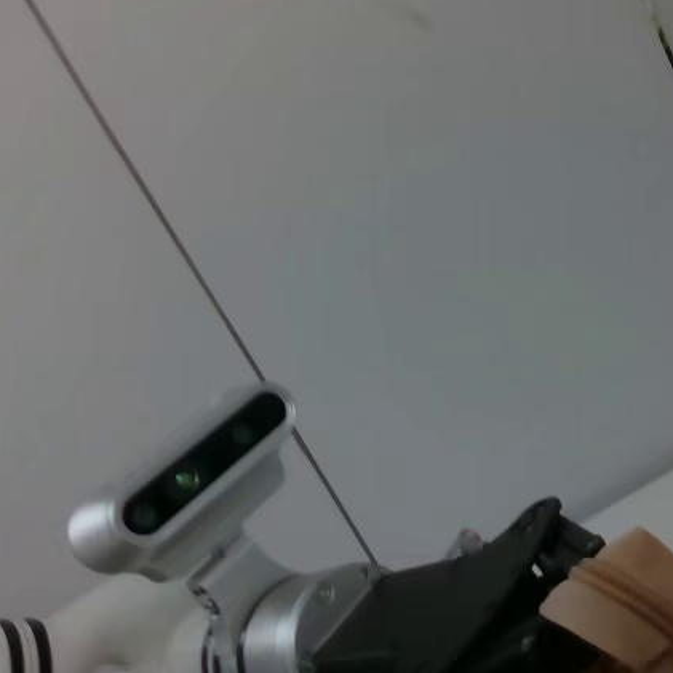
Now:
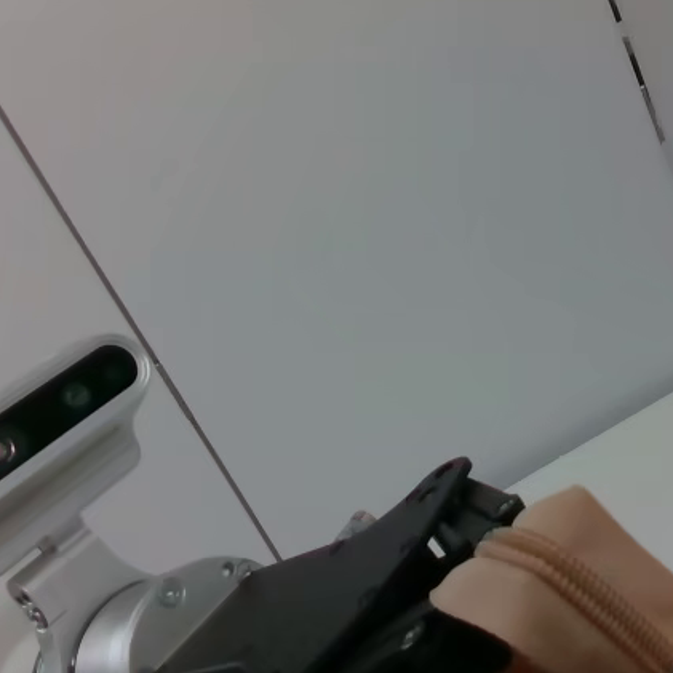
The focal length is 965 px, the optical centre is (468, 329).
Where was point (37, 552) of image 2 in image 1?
[210, 556]
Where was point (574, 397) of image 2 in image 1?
[655, 432]
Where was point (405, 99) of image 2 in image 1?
[490, 167]
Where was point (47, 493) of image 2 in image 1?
[219, 511]
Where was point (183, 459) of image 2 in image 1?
[301, 493]
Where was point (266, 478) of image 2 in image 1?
[373, 510]
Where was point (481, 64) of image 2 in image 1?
[559, 133]
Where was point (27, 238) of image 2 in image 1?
[170, 302]
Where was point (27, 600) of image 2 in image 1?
[204, 593]
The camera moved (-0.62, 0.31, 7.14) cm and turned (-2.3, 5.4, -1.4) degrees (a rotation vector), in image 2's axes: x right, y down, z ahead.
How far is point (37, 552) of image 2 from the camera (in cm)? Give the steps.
Match in image 1: (210, 556)
Lens distortion: small
Without the rotation = (210, 556) rotated by (2.3, -5.4, 1.4) degrees = (107, 514)
Disparity in x = 107 - 37 = 70 px
Pixels from centre = 107 - 468 = -361 px
Depth = (focal length · move right - pixels from centre · move ahead) / disparity = (965 · (-0.62) - (-361) · 7.14) / 70 = (-598.3 - (-2577.54)) / 70 = 1979.24 / 70 = 28.3 cm
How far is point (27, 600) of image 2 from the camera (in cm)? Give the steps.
Match in image 1: (204, 593)
Lens distortion: too large to triangulate
Estimated depth ≈ 28.7 cm
